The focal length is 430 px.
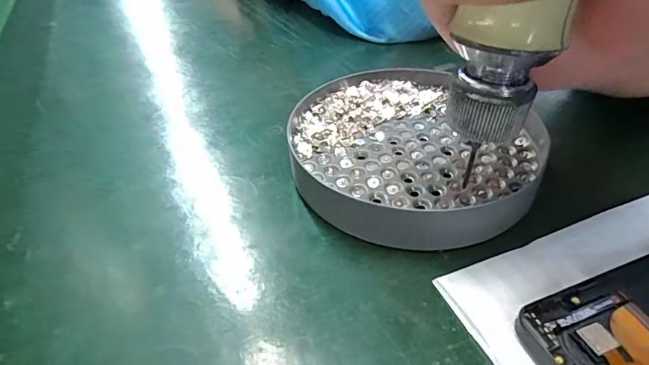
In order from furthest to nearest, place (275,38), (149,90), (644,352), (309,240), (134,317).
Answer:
(275,38), (149,90), (309,240), (134,317), (644,352)

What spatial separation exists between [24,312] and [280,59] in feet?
0.72

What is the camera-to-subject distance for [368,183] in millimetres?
182

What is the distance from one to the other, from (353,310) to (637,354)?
86mm

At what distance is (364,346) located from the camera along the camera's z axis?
13.7 cm

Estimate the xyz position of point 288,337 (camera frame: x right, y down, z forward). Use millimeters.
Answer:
(-12, 51, 140)

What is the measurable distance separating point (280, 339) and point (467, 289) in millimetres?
67

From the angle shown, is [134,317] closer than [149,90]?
Yes

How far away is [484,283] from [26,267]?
17.3 centimetres

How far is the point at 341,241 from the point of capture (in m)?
0.17

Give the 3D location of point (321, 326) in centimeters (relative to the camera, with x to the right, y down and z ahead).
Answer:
(-0.1, 4.8, 14.3)

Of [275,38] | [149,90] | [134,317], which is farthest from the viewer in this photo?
[275,38]

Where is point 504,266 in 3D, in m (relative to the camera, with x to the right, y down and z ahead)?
(0.066, 0.031, 0.158)

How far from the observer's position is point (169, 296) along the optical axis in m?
0.15

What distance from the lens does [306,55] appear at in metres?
0.31

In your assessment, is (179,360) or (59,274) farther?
(59,274)

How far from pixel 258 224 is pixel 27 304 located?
8.7cm

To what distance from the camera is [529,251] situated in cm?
16.3

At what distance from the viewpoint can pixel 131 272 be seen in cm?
16.3

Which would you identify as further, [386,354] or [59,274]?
[59,274]

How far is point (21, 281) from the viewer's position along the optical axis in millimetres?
161

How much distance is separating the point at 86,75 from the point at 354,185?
0.743ft

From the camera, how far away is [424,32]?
1.033 feet
